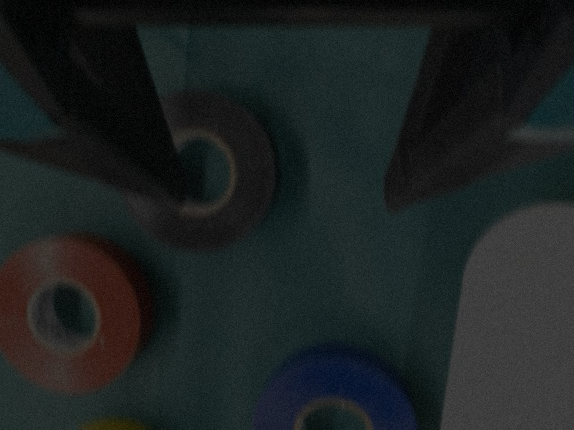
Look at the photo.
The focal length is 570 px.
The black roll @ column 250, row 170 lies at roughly 24.3 cm from the camera.
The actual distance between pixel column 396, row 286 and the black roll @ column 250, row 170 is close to 8.4 cm.
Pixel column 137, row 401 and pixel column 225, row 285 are 7.8 cm apart.
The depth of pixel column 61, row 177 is 27.4 cm.
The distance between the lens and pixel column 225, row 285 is 27.0 cm.
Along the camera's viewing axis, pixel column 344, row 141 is 25.2 cm out.
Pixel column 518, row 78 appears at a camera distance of 8.7 cm.
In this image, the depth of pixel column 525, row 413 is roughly 25.7 cm.
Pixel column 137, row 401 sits 28.6 cm from the camera.
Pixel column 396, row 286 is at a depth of 25.9 cm.
